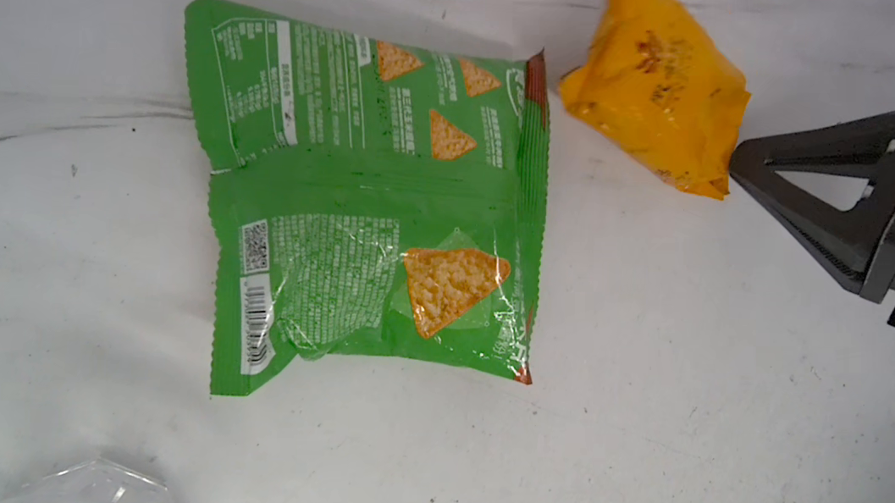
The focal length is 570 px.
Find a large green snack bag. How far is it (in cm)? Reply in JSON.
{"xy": [378, 236], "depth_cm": 19.5}
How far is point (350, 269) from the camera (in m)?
0.197
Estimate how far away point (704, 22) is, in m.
0.291
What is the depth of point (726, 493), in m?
0.314
